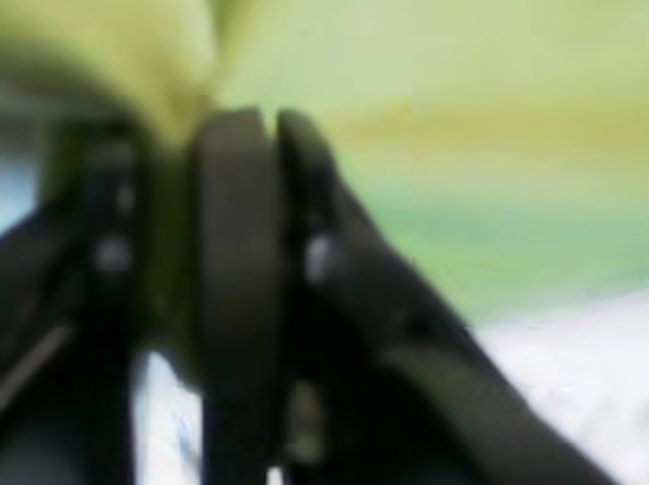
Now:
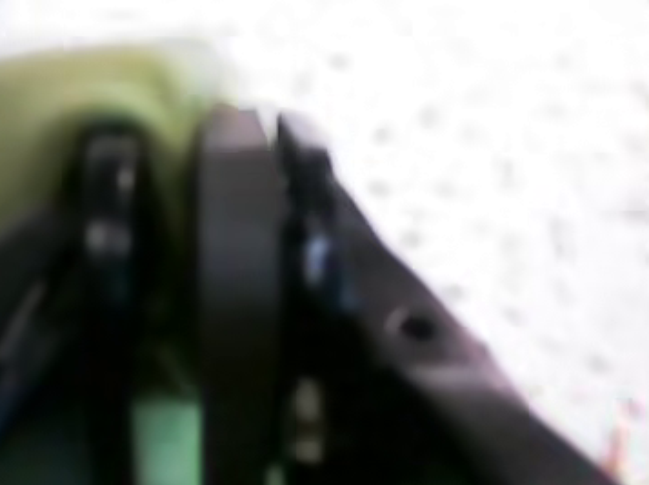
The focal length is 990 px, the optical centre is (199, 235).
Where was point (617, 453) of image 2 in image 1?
[573, 74]
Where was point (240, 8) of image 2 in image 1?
out of view
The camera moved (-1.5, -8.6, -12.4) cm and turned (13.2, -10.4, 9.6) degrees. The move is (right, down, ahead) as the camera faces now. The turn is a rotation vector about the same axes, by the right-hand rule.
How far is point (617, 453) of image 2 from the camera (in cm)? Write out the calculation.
In image 1: (573, 74)
Lens distortion: small
With the camera's turn undone = (573, 74) rotated by (-13.2, 10.4, -9.6) degrees = (770, 219)
Parallax in y = 219 - 453 = -234 px
Pixels from centre = 219 - 235 = -16 px
Depth = (focal length * move down - pixels from centre * move ahead) / parallax = (990 * (-8.6) - (-16) * (-12.4)) / (-234) = (-8514 - 198.4) / (-234) = -8712.4 / (-234) = 37.2 cm
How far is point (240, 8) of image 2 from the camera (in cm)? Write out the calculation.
In image 1: out of view, so can't triangulate
Depth by eye ~ 41.6 cm
